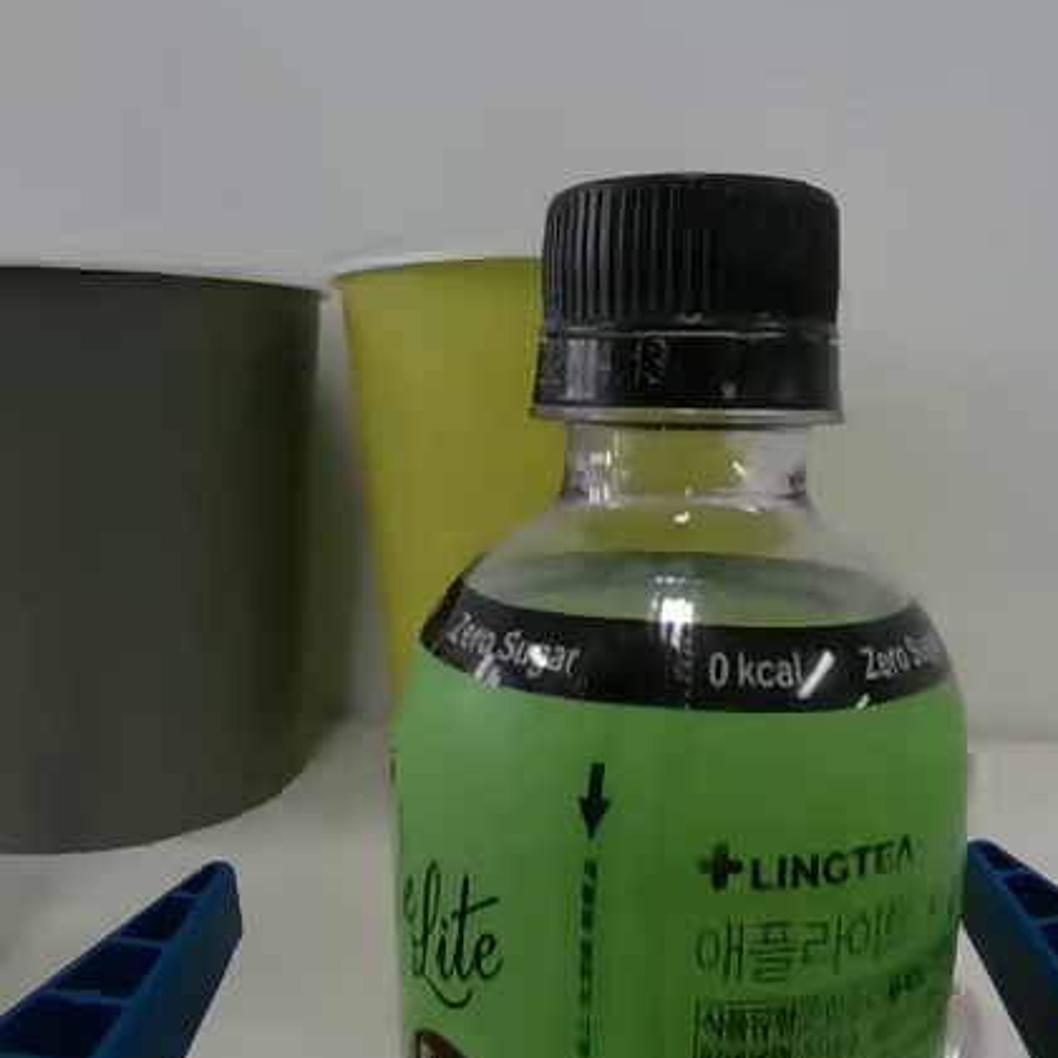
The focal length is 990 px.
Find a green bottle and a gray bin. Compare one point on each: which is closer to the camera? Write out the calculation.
Green bottle: pixel (678, 870), depth ≈ 8.0 cm
Gray bin: pixel (152, 477), depth ≈ 36.7 cm
Compare the depths: 8.0 < 36.7
Closer to the camera: green bottle
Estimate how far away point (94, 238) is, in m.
0.482
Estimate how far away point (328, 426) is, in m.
0.489
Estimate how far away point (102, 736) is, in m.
0.386
